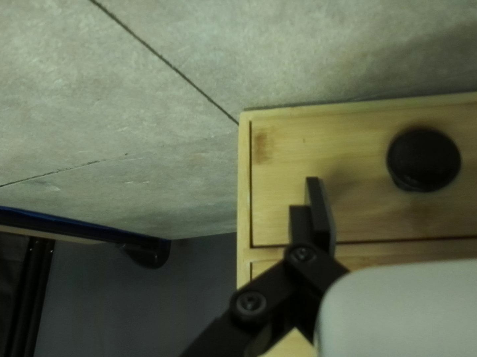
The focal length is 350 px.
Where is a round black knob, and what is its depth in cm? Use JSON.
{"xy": [423, 159], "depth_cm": 16.9}
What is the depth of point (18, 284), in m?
0.691
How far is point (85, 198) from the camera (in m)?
0.361
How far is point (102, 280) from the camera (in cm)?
67.3
